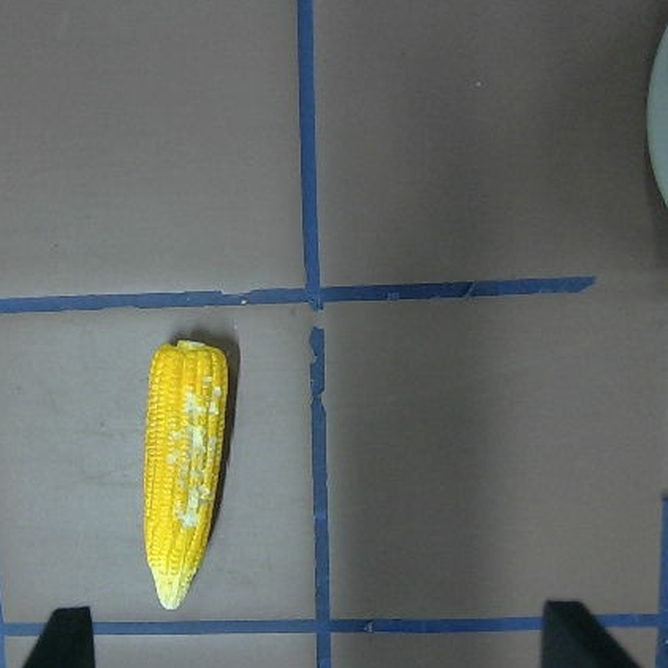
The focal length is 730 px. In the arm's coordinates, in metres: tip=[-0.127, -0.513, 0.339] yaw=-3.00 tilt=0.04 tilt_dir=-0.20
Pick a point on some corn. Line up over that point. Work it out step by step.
Corn: pixel (189, 380)
Going straight down, the gripper lands at: (297, 393)
Error right in the picture ≈ -0.067 m
Error up in the picture ≈ 0.016 m
Picture right, in the arm's axes = (cos(yaw), sin(yaw)) = (cos(-3.00), sin(-3.00)) = (-0.990, -0.141)
Picture up, in the arm's axes = (-sin(yaw), cos(yaw)) = (0.141, -0.990)
Move = error right × picture right + error up × picture up = -0.067 × (-0.990, -0.141) + 0.016 × (0.141, -0.990) = (0.069, -0.006) m
Target = tip + move = (-0.127, -0.513) + (0.069, -0.006) = (-0.058, -0.519) m
Distance to move = √(0.069² + (-0.006)²) = 0.069 m
Lined up before moving (within 0.02 m)? 0.069 ≥ 0.02, so no
